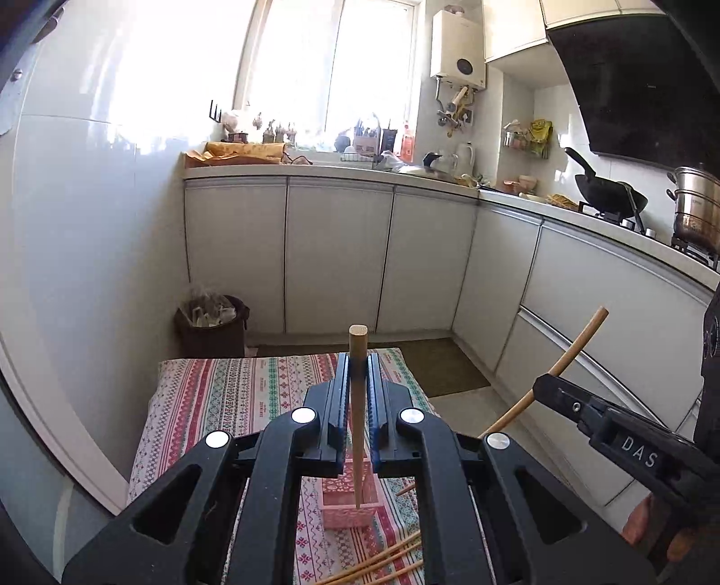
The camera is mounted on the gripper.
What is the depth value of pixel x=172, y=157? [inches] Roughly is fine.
27 in.
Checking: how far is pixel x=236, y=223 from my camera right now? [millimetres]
930 mm.
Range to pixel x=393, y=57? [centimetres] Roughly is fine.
129 cm.
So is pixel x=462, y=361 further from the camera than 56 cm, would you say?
Yes.
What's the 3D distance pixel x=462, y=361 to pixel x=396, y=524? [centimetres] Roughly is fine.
103 cm.
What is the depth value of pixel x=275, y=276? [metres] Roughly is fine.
1.05 m.
